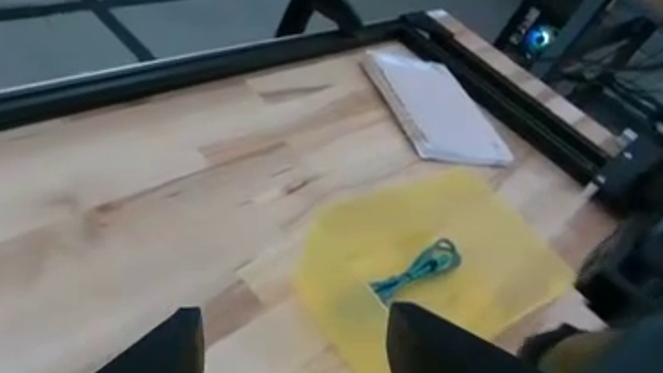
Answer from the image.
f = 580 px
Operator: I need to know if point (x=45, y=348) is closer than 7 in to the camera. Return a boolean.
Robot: false
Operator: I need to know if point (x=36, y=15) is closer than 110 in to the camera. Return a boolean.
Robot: true
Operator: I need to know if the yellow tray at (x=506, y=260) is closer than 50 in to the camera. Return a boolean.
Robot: true
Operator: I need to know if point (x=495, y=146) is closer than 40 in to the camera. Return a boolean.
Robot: true
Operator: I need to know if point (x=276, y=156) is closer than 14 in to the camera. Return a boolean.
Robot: false
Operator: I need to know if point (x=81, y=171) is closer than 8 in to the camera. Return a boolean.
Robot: false
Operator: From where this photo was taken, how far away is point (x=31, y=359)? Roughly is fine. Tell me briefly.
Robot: The depth is 12 in.
